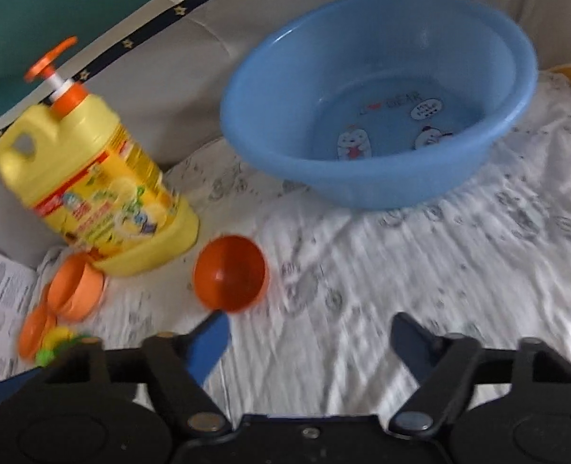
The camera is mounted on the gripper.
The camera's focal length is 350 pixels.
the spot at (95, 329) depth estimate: 39.0 centimetres
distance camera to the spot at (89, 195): 32.3 centimetres
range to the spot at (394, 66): 38.3 centimetres
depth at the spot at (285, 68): 38.8 centimetres
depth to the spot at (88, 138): 29.2 centimetres
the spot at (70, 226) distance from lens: 34.8 centimetres
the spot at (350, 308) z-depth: 27.3 centimetres
